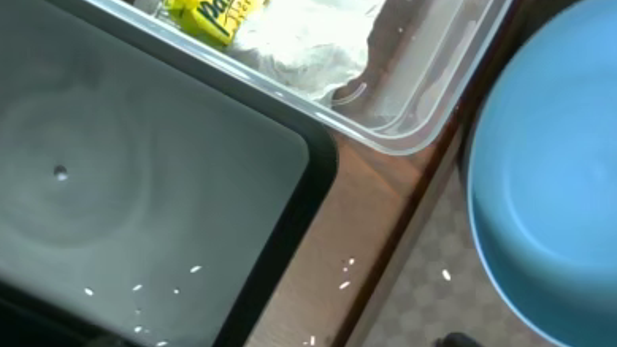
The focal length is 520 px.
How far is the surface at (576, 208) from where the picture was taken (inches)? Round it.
13 inches

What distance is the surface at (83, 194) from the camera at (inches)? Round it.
11 inches

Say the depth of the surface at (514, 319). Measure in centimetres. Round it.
33 centimetres

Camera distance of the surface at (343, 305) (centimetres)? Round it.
32 centimetres

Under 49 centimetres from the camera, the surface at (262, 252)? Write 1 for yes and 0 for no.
1

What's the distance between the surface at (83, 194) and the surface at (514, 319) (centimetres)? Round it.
28 centimetres

